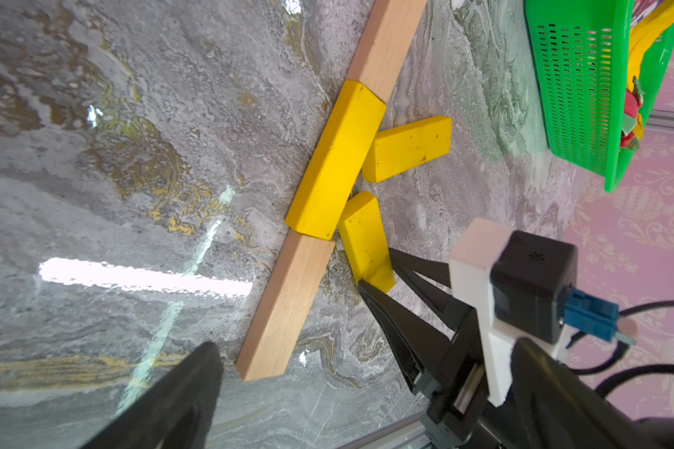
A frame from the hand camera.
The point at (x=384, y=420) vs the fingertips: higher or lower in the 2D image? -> lower
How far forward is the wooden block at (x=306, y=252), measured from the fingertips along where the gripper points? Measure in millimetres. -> 85 mm
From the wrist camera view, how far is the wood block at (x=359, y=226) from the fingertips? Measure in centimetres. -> 12 cm
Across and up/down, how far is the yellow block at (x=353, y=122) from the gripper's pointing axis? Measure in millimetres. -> left by 8 mm, then up by 37 mm
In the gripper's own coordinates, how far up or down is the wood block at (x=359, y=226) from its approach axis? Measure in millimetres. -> down by 32 mm
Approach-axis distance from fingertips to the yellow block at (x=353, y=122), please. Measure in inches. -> 5 in
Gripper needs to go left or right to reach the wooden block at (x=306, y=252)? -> left
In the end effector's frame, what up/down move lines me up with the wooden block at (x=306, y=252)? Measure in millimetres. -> down by 31 mm
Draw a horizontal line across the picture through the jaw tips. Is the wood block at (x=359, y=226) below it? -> no
